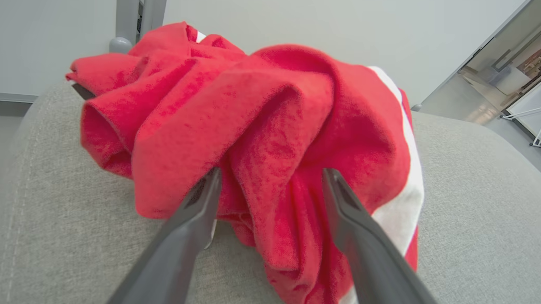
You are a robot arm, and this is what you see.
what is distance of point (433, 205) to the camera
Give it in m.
0.283 m
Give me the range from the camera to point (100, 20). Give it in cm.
46.5 cm
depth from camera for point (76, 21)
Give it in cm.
45.2 cm
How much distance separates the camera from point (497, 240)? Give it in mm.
289 mm
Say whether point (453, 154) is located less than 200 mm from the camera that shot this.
no
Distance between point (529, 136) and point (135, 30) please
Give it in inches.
135.8 in
